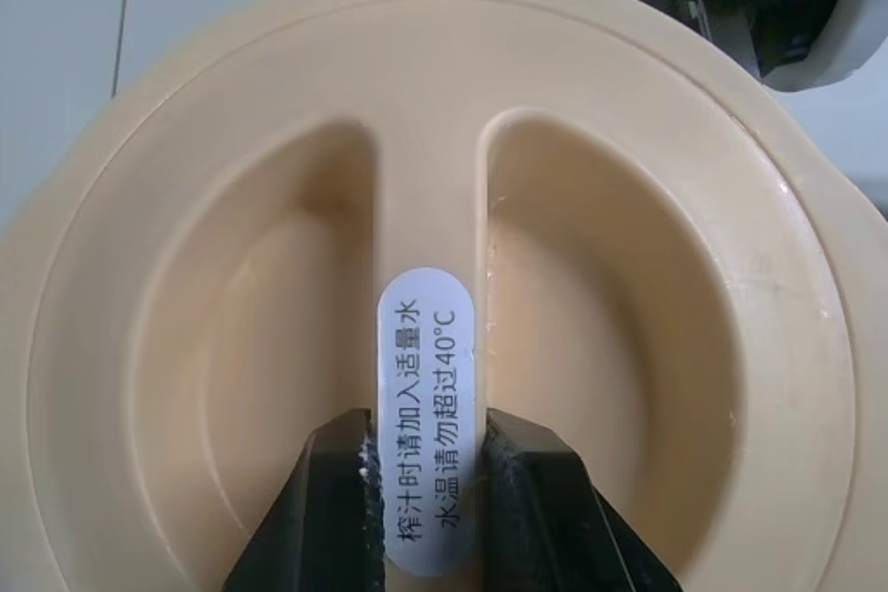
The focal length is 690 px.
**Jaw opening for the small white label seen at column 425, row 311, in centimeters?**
It's about 1.3 cm across.

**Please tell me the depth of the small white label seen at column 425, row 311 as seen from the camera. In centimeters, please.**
Roughly 9.2 cm.

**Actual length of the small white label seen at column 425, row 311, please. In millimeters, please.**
Estimated 41 mm.

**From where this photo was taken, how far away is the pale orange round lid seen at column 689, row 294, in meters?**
Maybe 0.102 m.

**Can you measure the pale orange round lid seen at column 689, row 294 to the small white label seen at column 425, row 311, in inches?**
It's about 1.7 in.

